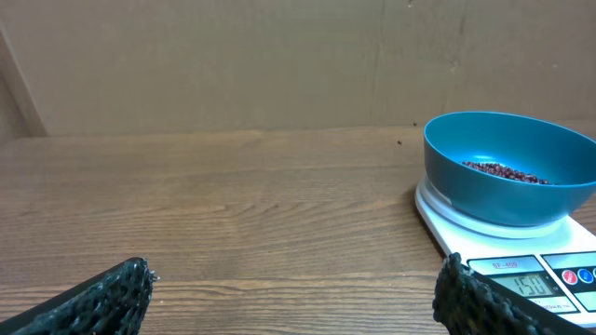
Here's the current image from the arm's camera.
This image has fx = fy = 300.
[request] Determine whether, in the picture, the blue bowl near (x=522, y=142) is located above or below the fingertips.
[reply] above
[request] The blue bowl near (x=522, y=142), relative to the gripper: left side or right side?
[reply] right
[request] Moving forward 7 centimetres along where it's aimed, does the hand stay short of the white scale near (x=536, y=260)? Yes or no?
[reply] yes
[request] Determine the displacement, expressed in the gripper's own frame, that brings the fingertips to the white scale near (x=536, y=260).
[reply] 22.4 centimetres to the right / 12.9 centimetres down / 14.5 centimetres forward
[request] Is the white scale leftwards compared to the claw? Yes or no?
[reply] no
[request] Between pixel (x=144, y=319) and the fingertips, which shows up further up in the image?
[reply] the fingertips
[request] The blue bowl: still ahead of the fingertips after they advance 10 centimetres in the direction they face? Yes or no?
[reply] yes
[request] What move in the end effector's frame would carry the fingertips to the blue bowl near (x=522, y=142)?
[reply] 27.6 centimetres to the right / 6.2 centimetres down / 27.6 centimetres forward
